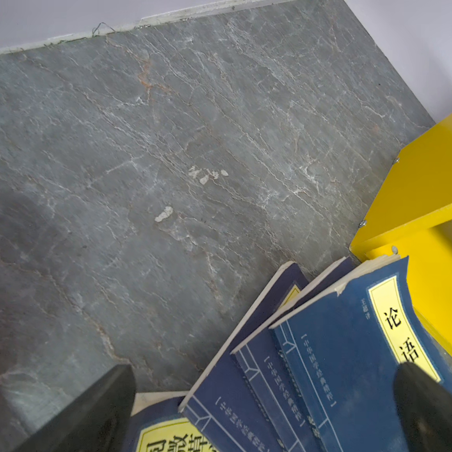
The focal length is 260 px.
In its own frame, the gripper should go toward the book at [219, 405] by 0.024 m left and 0.079 m down.
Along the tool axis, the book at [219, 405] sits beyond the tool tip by 0.041 m.
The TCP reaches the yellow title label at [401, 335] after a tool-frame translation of 0.122 m right, 0.084 m down and 0.098 m forward.
